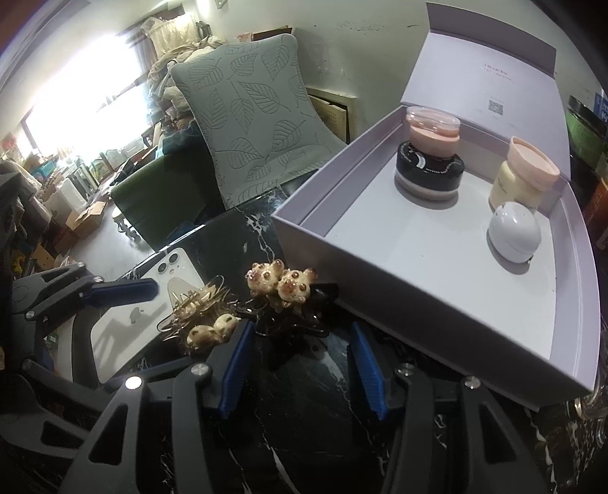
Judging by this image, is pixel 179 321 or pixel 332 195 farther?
pixel 332 195

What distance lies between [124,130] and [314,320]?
4.012 m

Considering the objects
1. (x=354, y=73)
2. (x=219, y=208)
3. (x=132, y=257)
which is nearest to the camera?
(x=354, y=73)

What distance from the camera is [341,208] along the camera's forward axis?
18.5 centimetres

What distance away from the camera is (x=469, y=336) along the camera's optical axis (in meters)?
0.083

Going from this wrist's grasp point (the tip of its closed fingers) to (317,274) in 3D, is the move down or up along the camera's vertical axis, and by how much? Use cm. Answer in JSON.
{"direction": "up", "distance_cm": 2.9}

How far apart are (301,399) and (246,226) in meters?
0.154

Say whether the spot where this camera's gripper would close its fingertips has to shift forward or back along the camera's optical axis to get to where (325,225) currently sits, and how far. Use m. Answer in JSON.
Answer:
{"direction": "forward", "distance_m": 0.045}

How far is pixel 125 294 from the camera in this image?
5.06 inches

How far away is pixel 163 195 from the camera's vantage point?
0.798 m

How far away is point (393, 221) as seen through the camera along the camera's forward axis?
0.181m

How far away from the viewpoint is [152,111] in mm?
1891

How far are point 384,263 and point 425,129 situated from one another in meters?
0.134

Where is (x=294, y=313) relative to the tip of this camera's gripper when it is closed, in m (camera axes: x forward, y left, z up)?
(-0.003, 0.005, 0.009)

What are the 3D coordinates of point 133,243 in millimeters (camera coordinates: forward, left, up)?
(1452, 1290, 152)

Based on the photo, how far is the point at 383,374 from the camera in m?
0.074

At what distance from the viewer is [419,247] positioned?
6.42 inches

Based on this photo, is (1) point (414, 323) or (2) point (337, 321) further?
(2) point (337, 321)

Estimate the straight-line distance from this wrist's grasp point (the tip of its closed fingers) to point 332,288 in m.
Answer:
0.028

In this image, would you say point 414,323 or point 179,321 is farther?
point 179,321

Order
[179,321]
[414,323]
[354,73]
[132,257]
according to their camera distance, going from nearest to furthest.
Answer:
[414,323]
[179,321]
[354,73]
[132,257]

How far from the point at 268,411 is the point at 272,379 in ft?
0.071

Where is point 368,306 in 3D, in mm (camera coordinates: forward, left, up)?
(127, -37, -24)

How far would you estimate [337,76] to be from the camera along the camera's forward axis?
63.6 cm

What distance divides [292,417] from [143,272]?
198mm

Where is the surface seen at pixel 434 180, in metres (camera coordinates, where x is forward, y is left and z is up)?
(0.166, -0.112, 0.070)

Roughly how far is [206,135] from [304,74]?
0.570 m
